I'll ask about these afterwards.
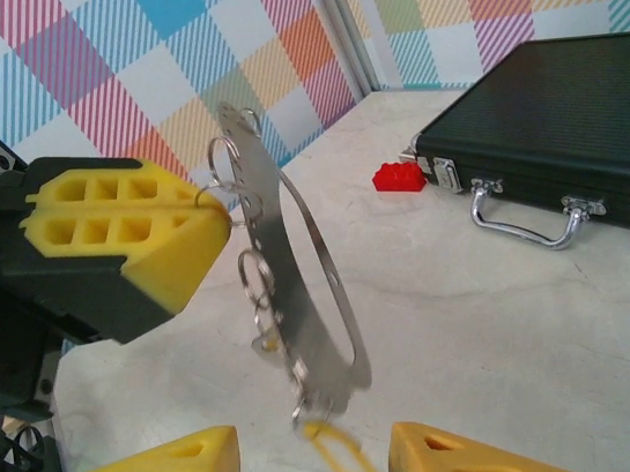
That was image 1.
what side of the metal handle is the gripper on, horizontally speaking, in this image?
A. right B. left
B. left
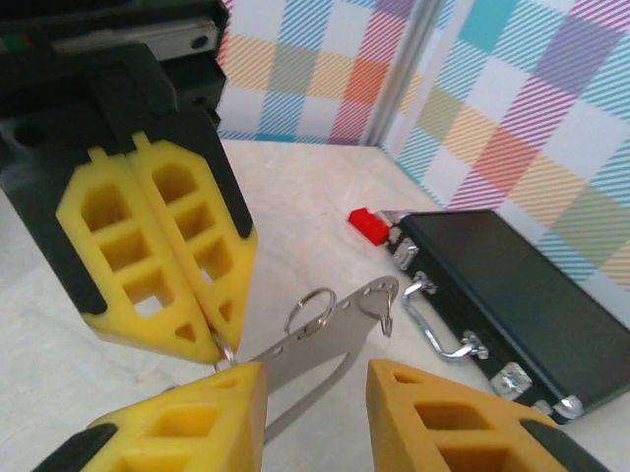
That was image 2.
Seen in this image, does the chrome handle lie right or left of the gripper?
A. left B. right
B. right
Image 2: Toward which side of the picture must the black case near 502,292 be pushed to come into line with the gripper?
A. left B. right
A. left
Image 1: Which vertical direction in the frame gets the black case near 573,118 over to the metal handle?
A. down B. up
A. down
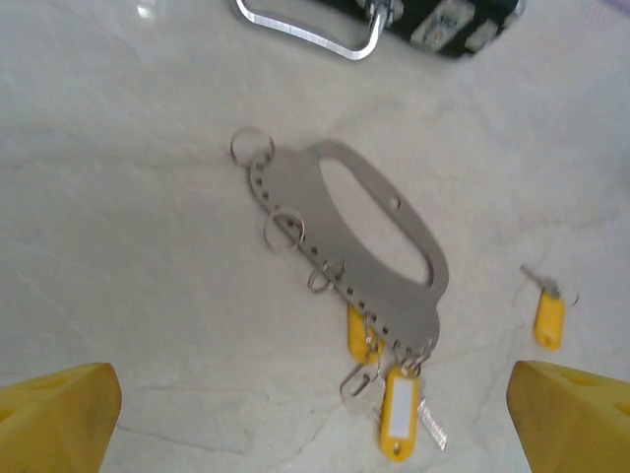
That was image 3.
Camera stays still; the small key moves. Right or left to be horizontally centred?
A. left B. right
A. left
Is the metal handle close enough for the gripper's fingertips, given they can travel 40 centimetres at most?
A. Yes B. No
A. Yes
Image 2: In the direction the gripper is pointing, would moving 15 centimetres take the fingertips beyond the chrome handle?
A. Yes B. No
B. No
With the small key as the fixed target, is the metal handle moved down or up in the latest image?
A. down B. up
A. down
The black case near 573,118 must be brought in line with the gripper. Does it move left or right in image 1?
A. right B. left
B. left
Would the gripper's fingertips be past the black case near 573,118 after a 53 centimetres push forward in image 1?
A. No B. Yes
B. Yes
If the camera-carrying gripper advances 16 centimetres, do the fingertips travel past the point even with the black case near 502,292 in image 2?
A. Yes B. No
B. No
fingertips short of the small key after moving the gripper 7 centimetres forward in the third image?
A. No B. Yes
B. Yes
